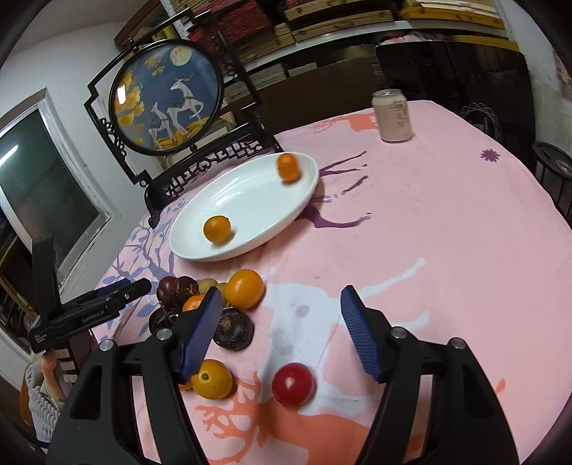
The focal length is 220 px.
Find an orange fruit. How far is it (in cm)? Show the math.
Pixel: (245, 286)
Edges: (231, 276), (257, 302)
Size in pixels = √((257 − 231)² + (302 − 276)²) = 37 px
True size ≈ 3.4 cm
Depth = focal length × true size ÷ size in pixels = 220 × 3.4 ÷ 37 = 20.2 cm
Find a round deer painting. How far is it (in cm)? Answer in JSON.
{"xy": [165, 96], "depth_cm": 39.6}
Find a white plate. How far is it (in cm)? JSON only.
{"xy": [251, 194], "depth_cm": 38.0}
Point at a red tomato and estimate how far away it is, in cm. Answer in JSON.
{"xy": [292, 383], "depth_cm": 11.8}
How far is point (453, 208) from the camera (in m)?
0.183
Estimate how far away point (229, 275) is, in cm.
25.5
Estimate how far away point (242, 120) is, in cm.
115.3
